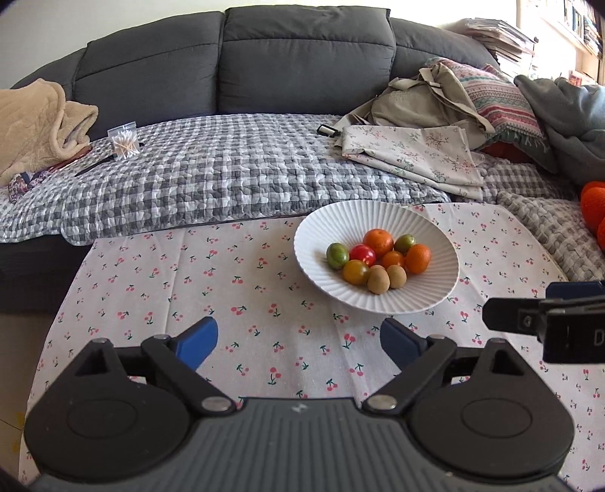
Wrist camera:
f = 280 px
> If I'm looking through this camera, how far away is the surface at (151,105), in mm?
750
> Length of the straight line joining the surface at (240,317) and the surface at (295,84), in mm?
759
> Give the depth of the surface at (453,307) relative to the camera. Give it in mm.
318
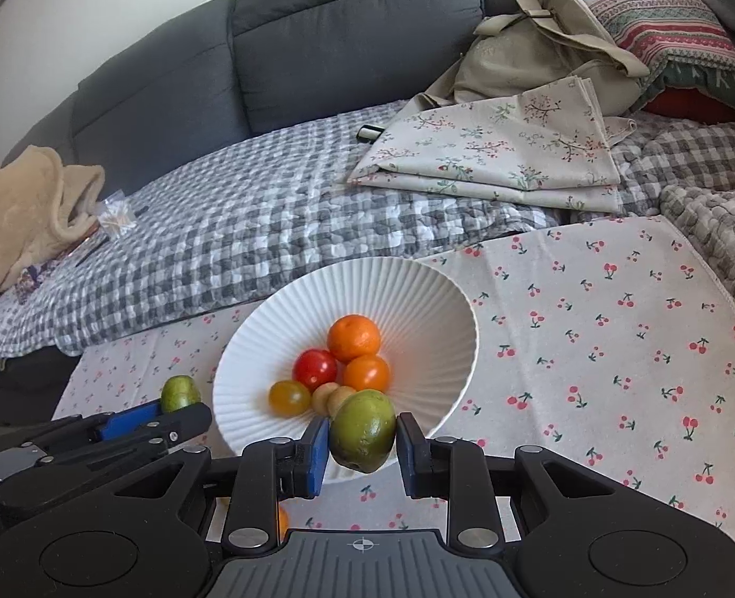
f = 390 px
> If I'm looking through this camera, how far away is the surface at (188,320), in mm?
459
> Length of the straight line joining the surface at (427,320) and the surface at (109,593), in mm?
291
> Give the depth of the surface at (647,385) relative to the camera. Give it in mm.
226
